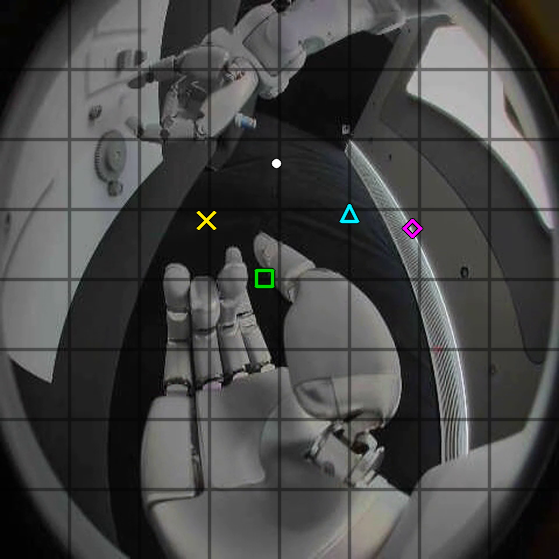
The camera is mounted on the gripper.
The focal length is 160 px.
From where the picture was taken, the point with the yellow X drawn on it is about 0.78 metres away.
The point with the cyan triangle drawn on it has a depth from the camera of 1.30 metres.
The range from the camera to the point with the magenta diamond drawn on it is 1.21 metres.
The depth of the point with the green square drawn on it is 0.73 metres.
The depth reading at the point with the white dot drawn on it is 1.30 metres.
